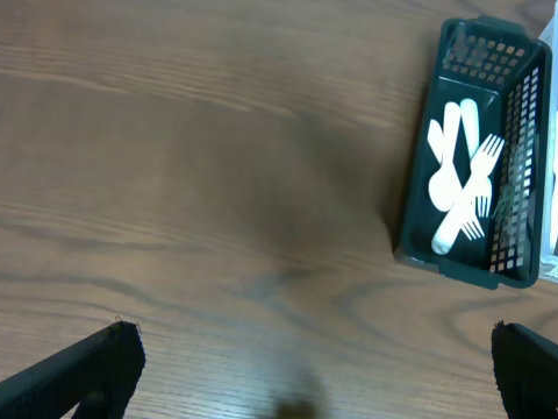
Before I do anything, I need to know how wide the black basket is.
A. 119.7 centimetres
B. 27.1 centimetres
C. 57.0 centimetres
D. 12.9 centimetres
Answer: D.
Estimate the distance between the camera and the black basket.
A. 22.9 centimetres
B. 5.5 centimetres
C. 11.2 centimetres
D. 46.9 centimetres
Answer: D.
